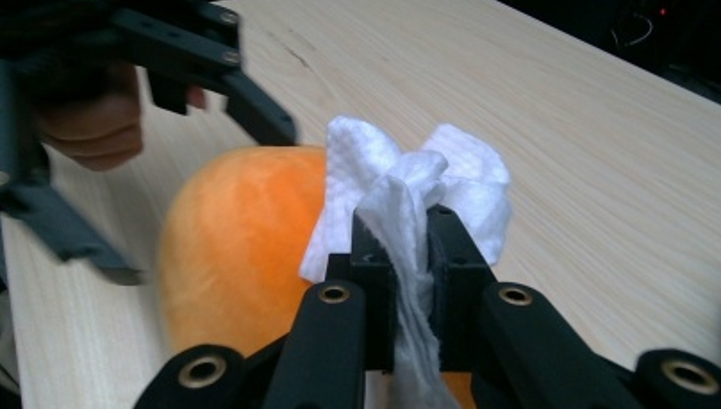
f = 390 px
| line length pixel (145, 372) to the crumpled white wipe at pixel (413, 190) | 175 millimeters. |
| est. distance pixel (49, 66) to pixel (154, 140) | 171 millimeters. |
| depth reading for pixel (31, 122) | 136 millimeters. |
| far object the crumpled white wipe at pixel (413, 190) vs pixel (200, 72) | Pixel (200, 72). |
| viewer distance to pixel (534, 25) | 509 millimeters. |
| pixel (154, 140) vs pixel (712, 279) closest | Pixel (712, 279). |
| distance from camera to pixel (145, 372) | 186 millimeters. |
